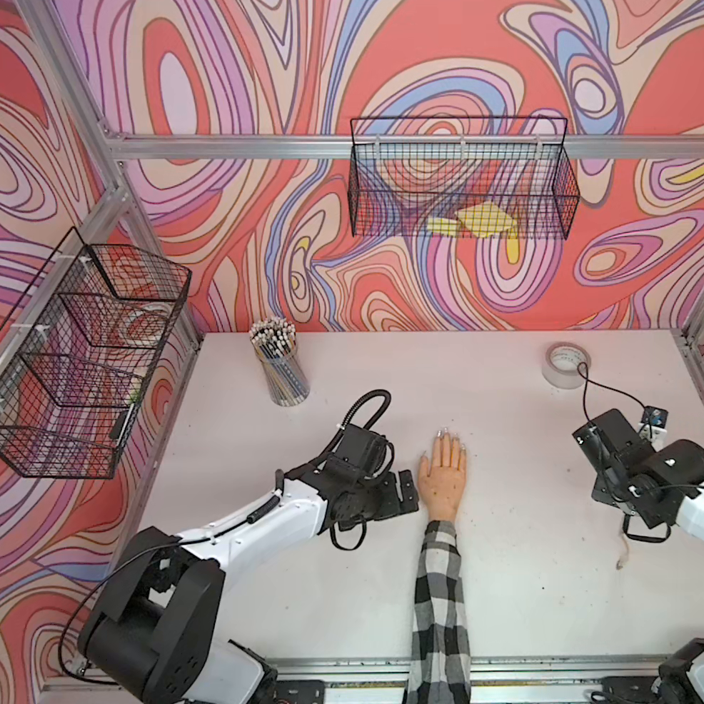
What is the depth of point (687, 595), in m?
0.837
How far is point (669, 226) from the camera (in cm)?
106.7
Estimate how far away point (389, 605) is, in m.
0.842
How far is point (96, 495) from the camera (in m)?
0.908
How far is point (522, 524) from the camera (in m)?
0.940
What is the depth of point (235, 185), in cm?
98.4
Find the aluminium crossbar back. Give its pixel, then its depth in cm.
(118, 146), 89.5 cm
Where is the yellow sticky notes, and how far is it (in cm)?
(487, 220), 93.1 cm
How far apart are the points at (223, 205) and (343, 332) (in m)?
0.384
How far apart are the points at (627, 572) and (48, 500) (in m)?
0.923
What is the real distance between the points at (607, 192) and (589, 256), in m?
0.147
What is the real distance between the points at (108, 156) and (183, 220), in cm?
16.6
